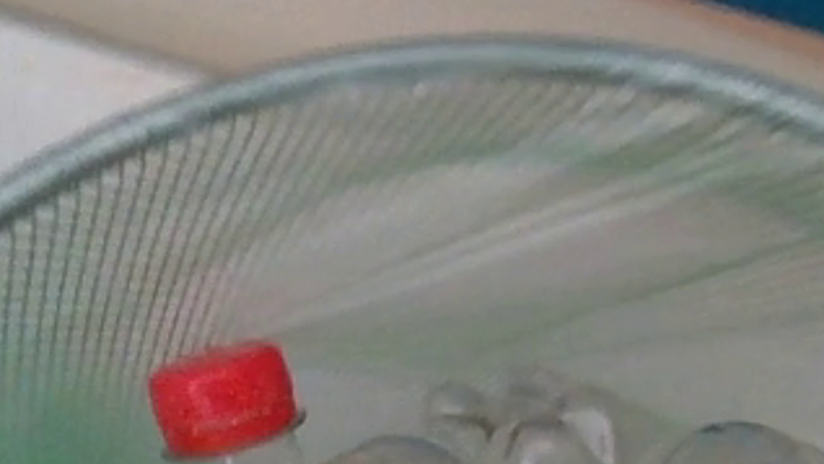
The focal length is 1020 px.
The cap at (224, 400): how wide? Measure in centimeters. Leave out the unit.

2.9

